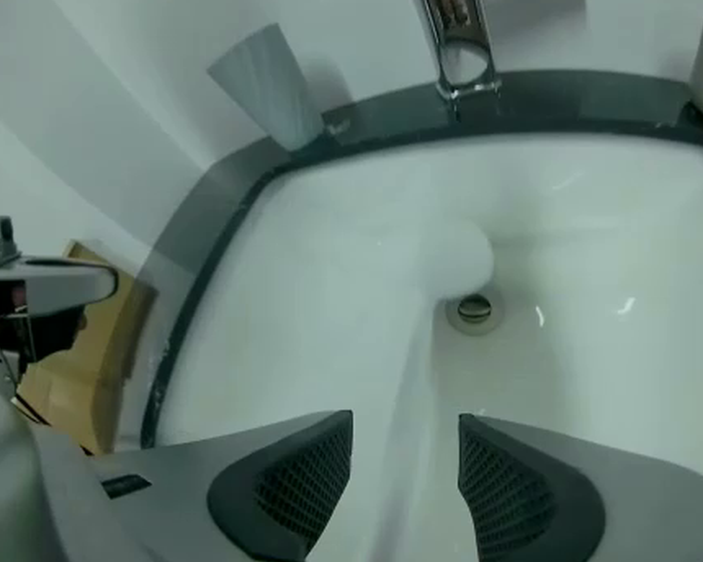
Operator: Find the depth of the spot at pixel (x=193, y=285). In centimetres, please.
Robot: 23.7cm
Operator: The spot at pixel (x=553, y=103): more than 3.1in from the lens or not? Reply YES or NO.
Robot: YES
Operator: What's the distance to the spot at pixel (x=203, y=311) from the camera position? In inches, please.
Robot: 8.8in
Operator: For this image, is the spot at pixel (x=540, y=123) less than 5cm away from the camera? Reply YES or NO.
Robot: NO
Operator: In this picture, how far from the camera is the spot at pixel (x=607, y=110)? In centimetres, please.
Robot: 10.4cm
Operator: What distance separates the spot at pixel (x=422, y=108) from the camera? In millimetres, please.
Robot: 200mm
